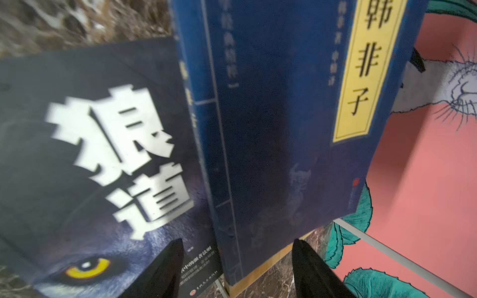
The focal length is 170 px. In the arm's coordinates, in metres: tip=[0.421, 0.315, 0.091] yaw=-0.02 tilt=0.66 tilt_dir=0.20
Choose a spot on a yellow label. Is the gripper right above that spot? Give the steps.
Yellow label: at (378, 15)
Spot straight below the gripper: (222, 236)
Offset right in the picture ≈ 0.086 m
Offset up in the picture ≈ 0.116 m
Picture right, in the arm's axes = (cos(yaw), sin(yaw)) = (cos(-0.02), sin(-0.02)) = (1.000, -0.020)
Picture up, in the arm's axes = (-sin(yaw), cos(yaw)) = (0.020, 1.000)
Move = offset right × picture right + offset up × picture up = 0.086 × (1.000, -0.020) + 0.116 × (0.020, 1.000) = (0.088, 0.114) m
Target = tip + move = (0.421, 0.315) + (0.088, 0.114) = (0.509, 0.429) m
Length of the move = √(0.088² + 0.114²) = 0.144 m
Lined up (within 0.02 m)? 0.144 ≥ 0.02, so no
